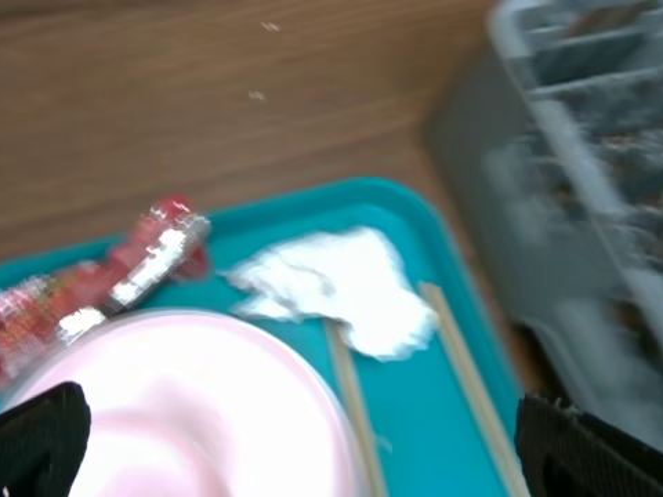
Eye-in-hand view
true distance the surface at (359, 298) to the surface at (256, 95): 7 inches
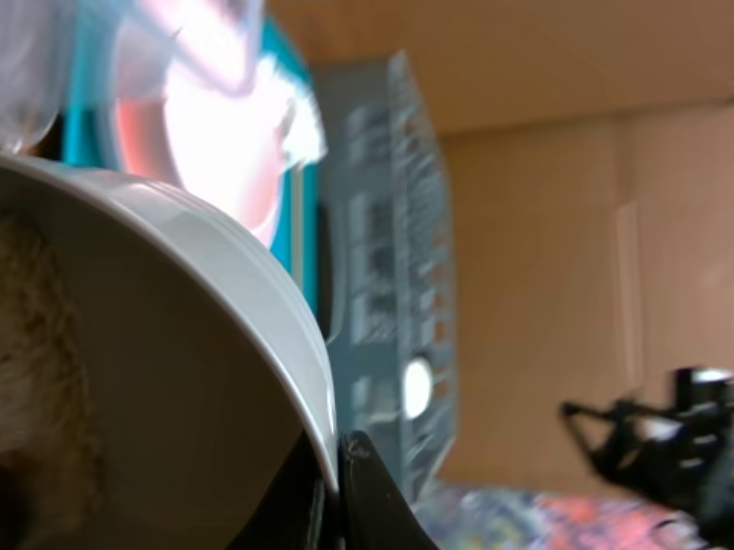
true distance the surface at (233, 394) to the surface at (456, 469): 41 inches
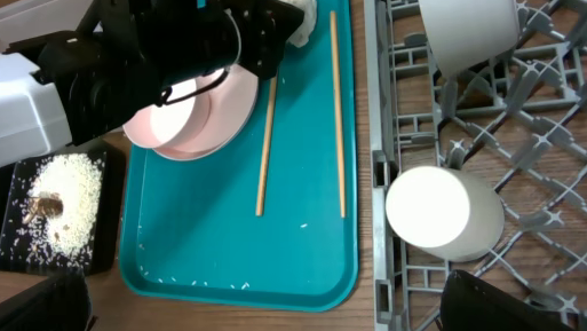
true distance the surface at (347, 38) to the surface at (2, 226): 24 inches
